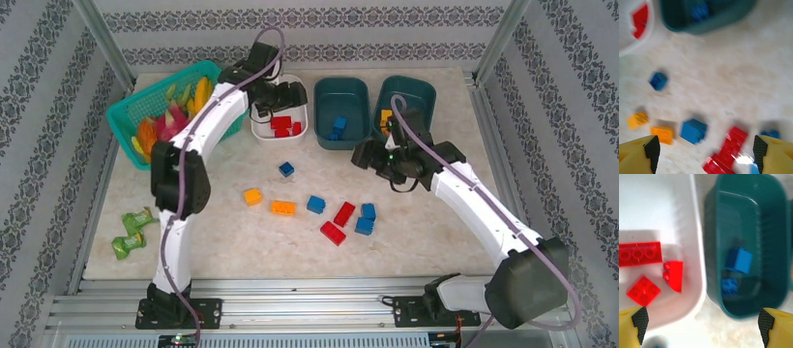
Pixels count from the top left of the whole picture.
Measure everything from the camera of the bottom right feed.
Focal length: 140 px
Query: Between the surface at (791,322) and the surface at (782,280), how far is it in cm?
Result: approx 24.0cm
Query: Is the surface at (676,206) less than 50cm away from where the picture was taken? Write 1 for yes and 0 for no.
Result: 1
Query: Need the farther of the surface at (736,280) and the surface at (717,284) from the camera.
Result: That would be the surface at (736,280).
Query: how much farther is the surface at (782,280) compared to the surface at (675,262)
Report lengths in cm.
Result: It's 7.7cm farther away.
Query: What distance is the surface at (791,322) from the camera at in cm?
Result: Close to 7.1cm.
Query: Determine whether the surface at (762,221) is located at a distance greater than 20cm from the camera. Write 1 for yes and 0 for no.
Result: 1
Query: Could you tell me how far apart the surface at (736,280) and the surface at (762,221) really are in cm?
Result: Roughly 14.8cm.
